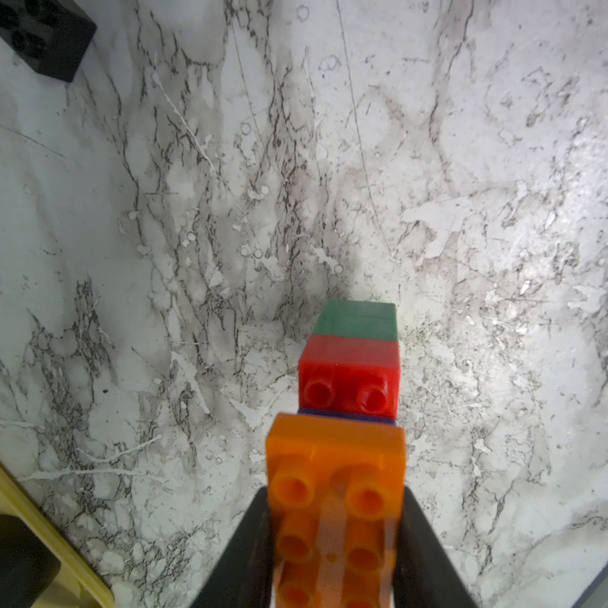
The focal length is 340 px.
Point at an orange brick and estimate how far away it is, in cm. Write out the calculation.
Location: (335, 463)
Edge pixels: (271, 510), (400, 510)
Span in the image = 400 - 271 = 129 px
Actual span: about 2.9 cm
Depth = focal length * actual span / span in the image = 340 * 2.9 / 129 = 7.6 cm
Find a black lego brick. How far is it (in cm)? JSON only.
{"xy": [48, 30], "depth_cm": 13.5}
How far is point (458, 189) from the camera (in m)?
0.152
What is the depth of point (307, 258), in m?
0.170
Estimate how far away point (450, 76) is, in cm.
13.7
